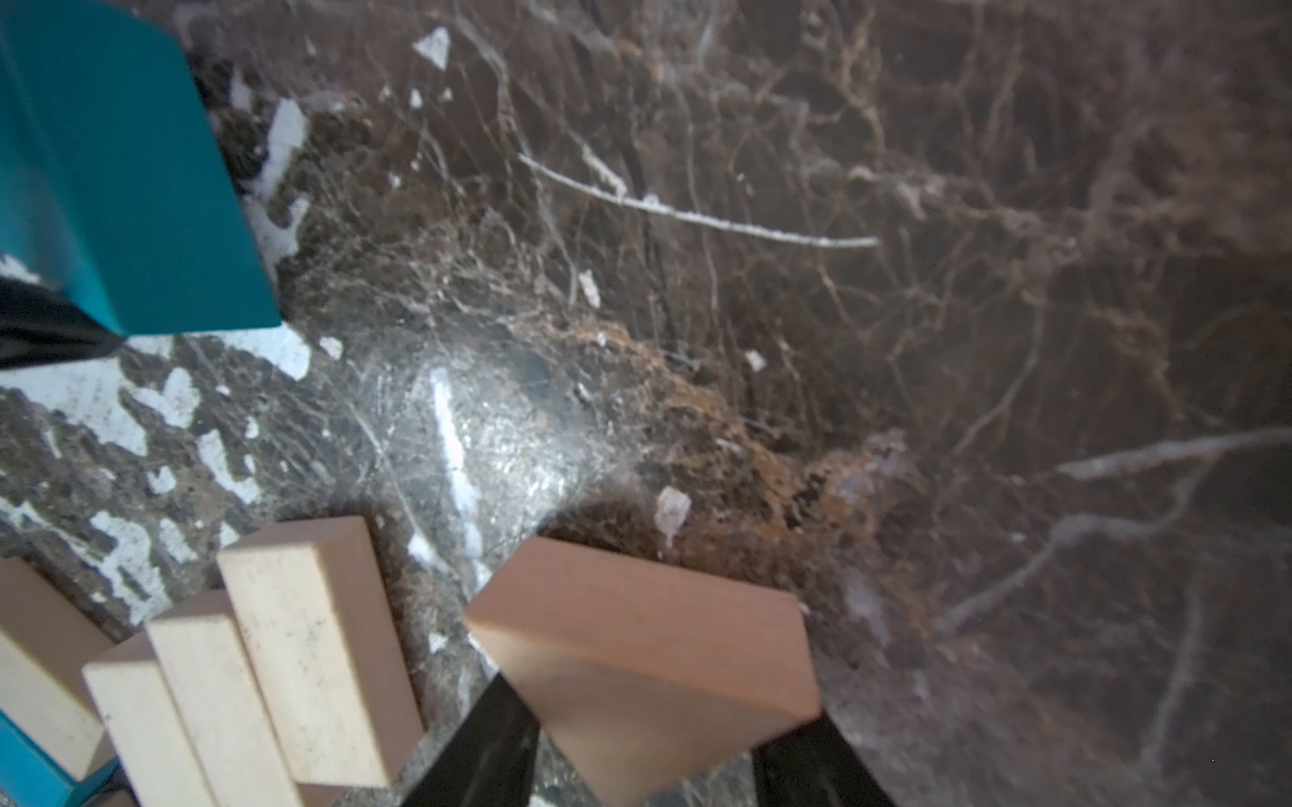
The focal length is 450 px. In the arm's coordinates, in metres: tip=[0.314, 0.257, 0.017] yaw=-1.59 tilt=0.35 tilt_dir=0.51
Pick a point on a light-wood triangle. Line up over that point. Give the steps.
Light-wood triangle: pixel (649, 648)
Where the gripper would land: (644, 663)
Offset right in the picture: about 0.005 m
Offset up in the picture: about 0.018 m
Picture right, in the arm's axes = (cos(yaw), sin(yaw)) = (cos(-1.59), sin(-1.59)) = (-0.019, -1.000)
Picture up, in the arm's axes = (-sin(yaw), cos(yaw)) = (1.000, -0.019)
Move = offset right * picture right + offset up * picture up = 0.005 * (-0.019, -1.000) + 0.018 * (1.000, -0.019) = (0.018, -0.005) m
Goal = tip + move = (0.314, 0.257) + (0.018, -0.005) = (0.332, 0.252) m
Length of the move = sqrt(0.018^2 + (-0.005)^2) = 0.019 m
Lined up already (within 0.02 m)? 0.019 < 0.02, so yes
